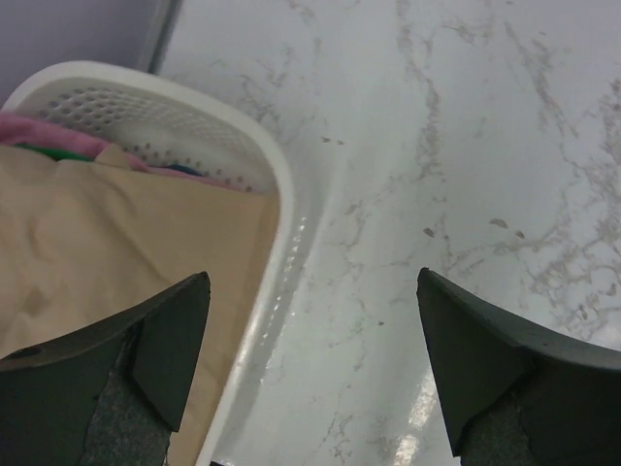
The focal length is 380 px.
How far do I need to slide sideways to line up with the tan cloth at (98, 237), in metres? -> Left 0.140 meters
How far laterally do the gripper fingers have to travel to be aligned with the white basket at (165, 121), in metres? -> Left 0.129 meters
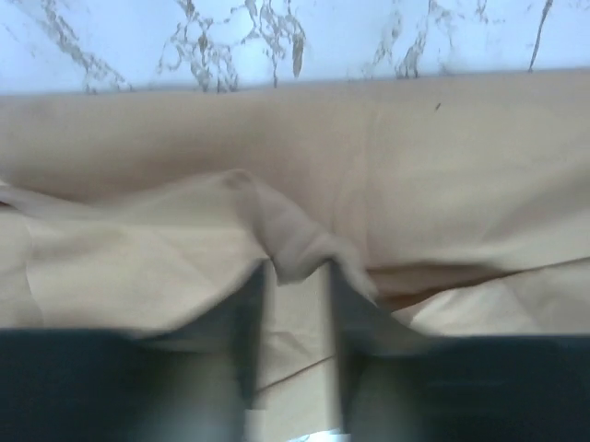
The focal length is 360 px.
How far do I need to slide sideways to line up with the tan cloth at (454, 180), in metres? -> Right 0.095 meters
